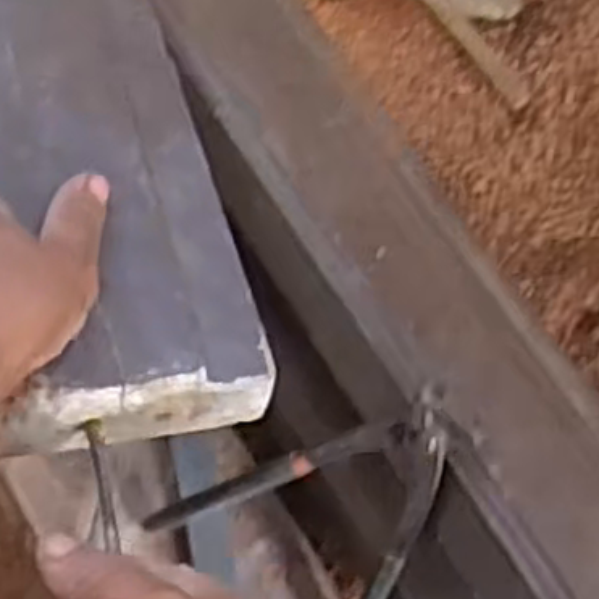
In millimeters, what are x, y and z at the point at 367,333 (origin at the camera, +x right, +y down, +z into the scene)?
(35, 18, 609)

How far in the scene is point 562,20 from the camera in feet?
2.492

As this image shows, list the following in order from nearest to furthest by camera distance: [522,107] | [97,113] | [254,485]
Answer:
[97,113], [254,485], [522,107]

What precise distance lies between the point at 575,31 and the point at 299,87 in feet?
0.619

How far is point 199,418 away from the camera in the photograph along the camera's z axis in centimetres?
52.4

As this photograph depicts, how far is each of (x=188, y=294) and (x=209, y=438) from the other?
0.197 meters

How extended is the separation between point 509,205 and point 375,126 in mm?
100

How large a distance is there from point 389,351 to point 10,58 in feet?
0.805

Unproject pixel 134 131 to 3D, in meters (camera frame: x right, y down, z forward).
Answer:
(-0.082, -0.083, 0.564)

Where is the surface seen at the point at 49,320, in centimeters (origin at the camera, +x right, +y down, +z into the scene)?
(-9.9, 0.8, 44.8)

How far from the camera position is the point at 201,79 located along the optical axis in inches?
27.06

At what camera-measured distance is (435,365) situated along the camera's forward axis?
1.962 ft

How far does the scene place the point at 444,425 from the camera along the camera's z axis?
0.578 metres

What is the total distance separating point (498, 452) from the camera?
1.916 ft

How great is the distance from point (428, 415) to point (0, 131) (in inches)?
10.01

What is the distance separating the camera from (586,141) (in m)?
0.740

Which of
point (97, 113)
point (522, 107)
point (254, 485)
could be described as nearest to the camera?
point (97, 113)

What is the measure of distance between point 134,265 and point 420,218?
220 millimetres

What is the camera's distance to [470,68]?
2.502ft

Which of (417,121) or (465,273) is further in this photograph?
(417,121)

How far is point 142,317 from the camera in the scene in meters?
0.505

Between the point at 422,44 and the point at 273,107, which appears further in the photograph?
the point at 422,44
